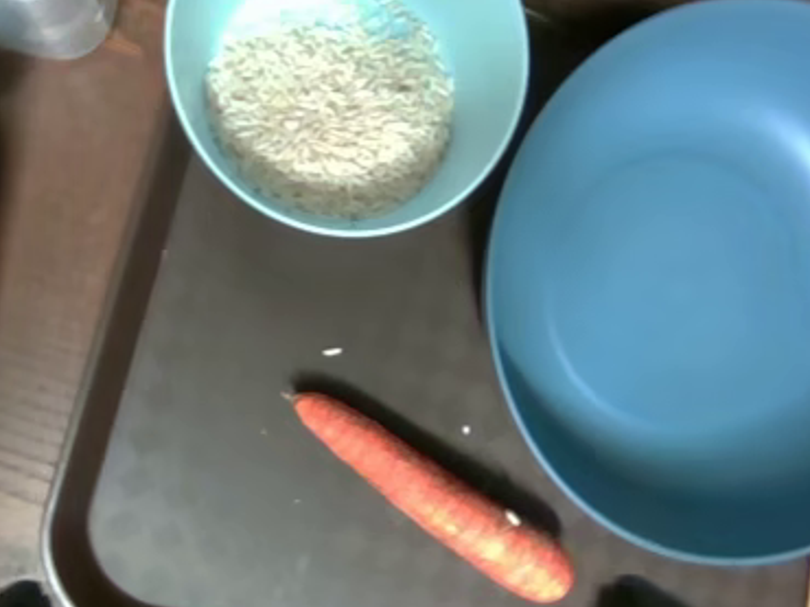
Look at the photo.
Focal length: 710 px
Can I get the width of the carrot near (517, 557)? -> 0.022 m
